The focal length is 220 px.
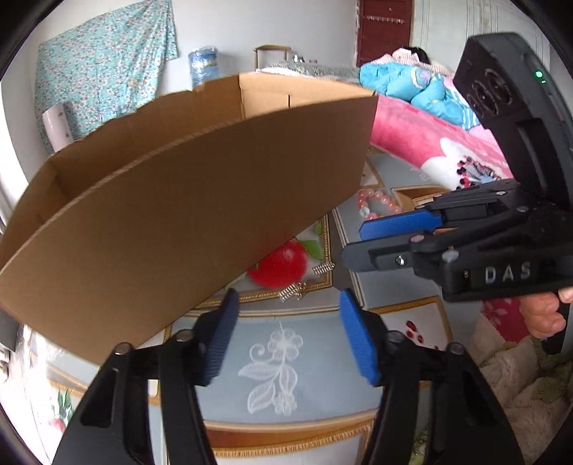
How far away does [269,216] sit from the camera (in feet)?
0.476

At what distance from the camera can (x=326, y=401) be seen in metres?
0.103

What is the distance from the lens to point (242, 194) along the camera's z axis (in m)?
0.115

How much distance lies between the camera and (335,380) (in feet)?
0.369

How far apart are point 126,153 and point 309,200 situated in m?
0.239

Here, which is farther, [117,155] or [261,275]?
[117,155]

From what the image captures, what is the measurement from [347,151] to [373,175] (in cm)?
10.4

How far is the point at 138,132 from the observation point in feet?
0.674

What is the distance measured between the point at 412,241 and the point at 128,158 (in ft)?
1.013

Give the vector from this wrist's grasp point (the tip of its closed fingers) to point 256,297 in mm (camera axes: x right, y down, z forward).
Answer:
(-22, 6, 22)

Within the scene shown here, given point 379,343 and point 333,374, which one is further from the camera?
point 333,374

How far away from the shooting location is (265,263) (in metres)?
0.172

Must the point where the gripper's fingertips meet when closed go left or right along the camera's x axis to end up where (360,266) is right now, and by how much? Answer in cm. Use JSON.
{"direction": "right", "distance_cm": 4.3}

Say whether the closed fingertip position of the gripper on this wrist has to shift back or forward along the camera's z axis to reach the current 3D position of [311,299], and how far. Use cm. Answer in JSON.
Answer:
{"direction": "forward", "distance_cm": 2.1}

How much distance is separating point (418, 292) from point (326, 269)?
0.078m

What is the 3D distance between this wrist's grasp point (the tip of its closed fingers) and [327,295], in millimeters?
37

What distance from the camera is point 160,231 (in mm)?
90

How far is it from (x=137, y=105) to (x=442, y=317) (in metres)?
2.139

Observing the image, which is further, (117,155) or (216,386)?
(117,155)

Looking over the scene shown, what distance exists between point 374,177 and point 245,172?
195mm

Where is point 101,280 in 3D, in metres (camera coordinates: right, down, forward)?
(-0.088, 0.019, 0.076)

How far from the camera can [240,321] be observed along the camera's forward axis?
0.460ft

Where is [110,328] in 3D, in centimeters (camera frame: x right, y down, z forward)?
(-10.5, 5.2, 9.2)

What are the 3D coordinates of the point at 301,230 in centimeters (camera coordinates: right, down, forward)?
(1.2, -0.9, 19.1)

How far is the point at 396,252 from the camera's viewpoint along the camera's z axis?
103 millimetres

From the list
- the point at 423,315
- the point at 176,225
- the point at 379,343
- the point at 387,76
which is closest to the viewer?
the point at 379,343

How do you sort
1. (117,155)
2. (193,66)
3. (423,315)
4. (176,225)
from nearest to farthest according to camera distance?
(176,225), (423,315), (117,155), (193,66)
